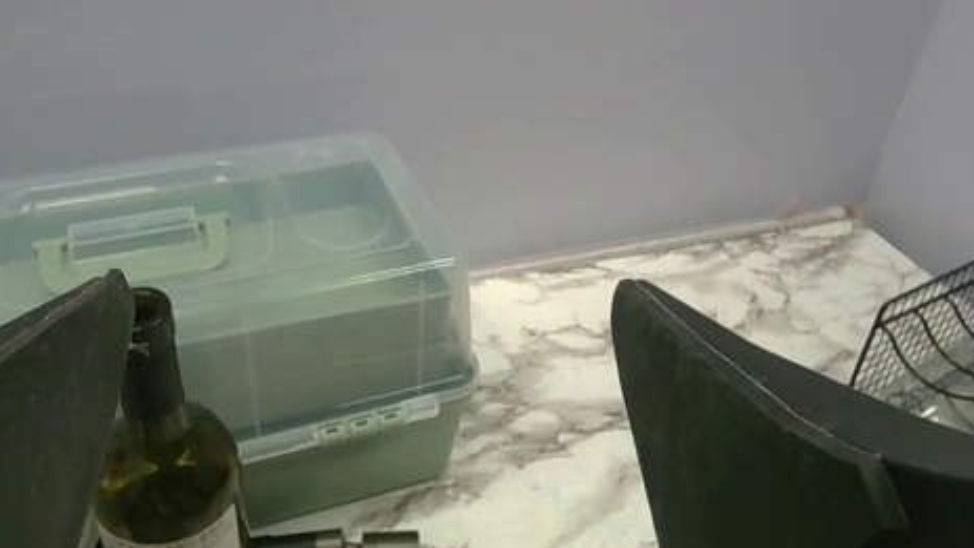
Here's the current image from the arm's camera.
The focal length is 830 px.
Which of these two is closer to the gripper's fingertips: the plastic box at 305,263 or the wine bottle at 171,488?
The wine bottle
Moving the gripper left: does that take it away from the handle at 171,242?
No
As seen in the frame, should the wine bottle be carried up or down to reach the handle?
Up
